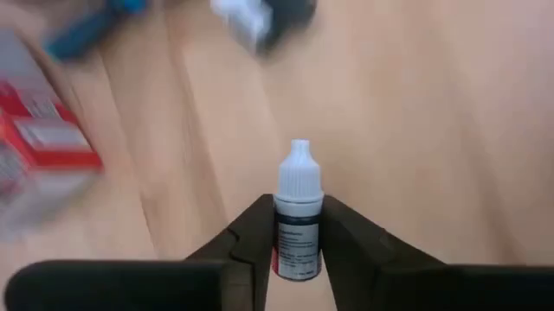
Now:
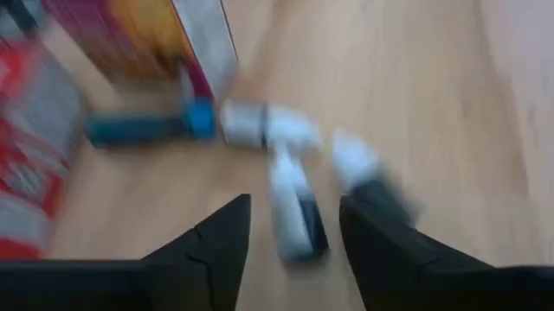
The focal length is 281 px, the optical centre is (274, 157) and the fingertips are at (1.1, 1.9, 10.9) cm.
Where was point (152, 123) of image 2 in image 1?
[92, 20]
